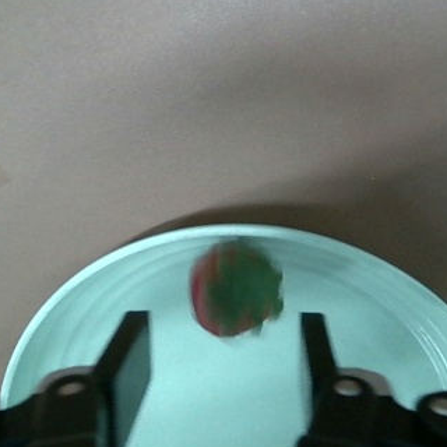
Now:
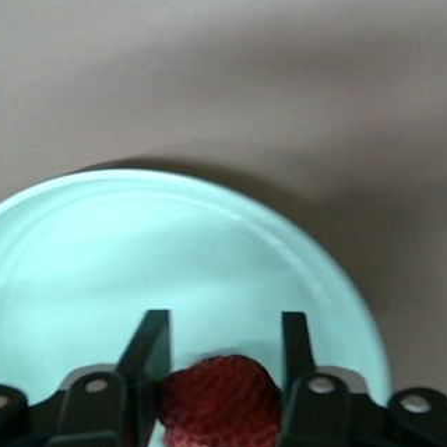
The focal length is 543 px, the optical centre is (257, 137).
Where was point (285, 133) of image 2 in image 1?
[365, 162]
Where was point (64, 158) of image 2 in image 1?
[127, 221]
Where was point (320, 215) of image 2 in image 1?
[415, 248]
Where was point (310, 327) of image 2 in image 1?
[421, 375]
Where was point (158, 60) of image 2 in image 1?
[217, 102]
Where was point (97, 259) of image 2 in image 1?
[174, 327]
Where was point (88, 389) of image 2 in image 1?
on the gripper
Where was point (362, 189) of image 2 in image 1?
out of view
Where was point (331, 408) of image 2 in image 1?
on the gripper
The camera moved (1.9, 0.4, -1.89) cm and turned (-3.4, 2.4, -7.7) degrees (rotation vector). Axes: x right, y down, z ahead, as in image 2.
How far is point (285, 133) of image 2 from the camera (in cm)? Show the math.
In image 1: (365, 162)
Lens distortion: small
Corrected for the turn = (365, 162) rotated by (3.4, -2.4, 7.7) degrees = (339, 142)
Disparity in x = 339 - 285 = 54 px
Pixels from centre = 339 - 257 = 82 px
Depth = (focal length * move right - pixels from centre * move ahead) / disparity = (543 * 1.9 - 82 * (-1.89)) / 54 = (1031.7 - (-154.98)) / 54 = 1186.68 / 54 = 22.0 cm
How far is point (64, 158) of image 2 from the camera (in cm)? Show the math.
In image 1: (127, 221)
Lens distortion: small
Corrected for the turn = (127, 221) rotated by (3.4, -2.4, 7.7) degrees = (96, 169)
Disparity in x = 96 - 64 = 32 px
Pixels from centre = 96 - 257 = -161 px
Depth = (focal length * move right - pixels from centre * move ahead) / disparity = (543 * 1.9 - (-161) * (-1.89)) / 32 = (1031.7 - 304.29) / 32 = 727.41 / 32 = 22.7 cm
